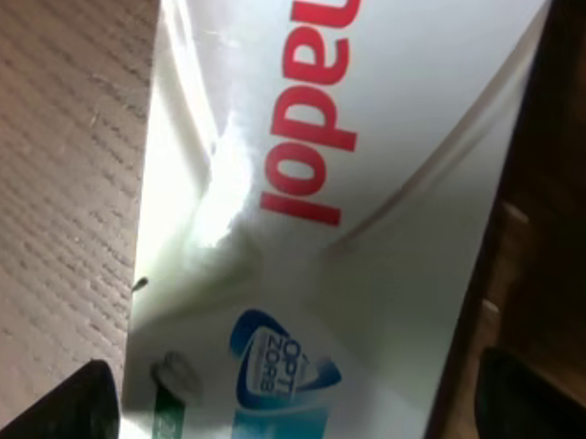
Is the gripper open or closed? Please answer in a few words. The gripper is open.
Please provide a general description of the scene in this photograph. A glossy, mostly white medicine box with red lettering and a blue and teal design lies at an angle on a brown, wood-like surface. Two dark, blurred gripper fingertips appear at the lower left and lower right edges of the view. Light reflects off the shiny face of the box.
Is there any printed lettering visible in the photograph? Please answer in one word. Yes
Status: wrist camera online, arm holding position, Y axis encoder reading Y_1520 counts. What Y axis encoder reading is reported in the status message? The reported Y axis encoder reading is Y_1520 counts.
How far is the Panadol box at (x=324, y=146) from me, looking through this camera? 3.1 in
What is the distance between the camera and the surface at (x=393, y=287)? 3.3 in
